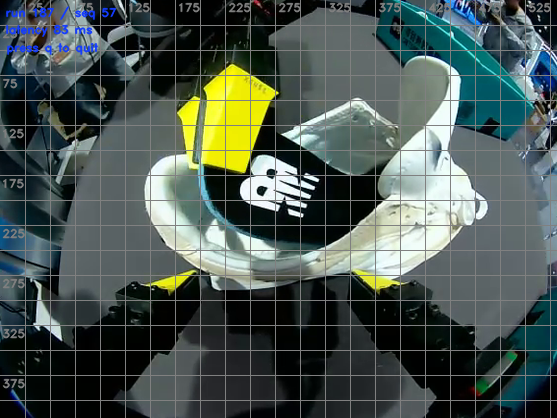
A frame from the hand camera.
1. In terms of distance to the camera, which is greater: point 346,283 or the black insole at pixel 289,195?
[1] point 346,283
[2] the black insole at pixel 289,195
1
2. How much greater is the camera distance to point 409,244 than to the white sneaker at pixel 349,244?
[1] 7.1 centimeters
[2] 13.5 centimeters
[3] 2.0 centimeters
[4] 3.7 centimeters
4
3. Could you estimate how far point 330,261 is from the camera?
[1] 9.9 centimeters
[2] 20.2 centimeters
1
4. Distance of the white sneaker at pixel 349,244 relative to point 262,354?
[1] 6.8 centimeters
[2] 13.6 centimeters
2
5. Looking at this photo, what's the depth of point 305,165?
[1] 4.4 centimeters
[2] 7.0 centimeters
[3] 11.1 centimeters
3
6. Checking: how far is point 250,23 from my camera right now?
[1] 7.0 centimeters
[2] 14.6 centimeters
1
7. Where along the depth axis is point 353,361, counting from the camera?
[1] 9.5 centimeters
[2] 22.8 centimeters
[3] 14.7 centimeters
3
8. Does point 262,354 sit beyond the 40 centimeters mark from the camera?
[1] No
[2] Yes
1
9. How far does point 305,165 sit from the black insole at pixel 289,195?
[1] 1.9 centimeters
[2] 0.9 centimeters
1
